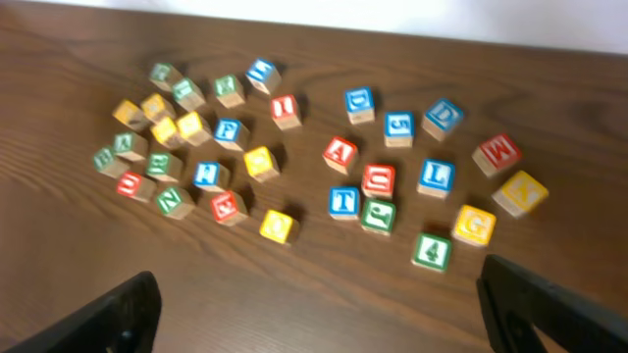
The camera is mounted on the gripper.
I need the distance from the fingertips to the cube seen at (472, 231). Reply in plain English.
Straight-line range from the fingertips to the cube seen at (472, 231): 265 mm.
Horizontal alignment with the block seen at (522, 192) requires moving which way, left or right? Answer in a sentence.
Measured against the claw, the block seen at (522, 192) lies right.
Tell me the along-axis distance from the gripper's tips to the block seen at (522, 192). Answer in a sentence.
The fingertips would draw level with the block seen at (522, 192) after a forward move of 201 mm.
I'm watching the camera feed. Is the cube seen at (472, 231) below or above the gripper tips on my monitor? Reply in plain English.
In the picture, the cube seen at (472, 231) is above the gripper tips.
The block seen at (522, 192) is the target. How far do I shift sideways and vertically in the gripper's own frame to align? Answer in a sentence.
The sideways and vertical offset from the gripper's axis to the block seen at (522, 192) is 204 mm to the right and 71 mm down.
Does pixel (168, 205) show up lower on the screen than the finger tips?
No.
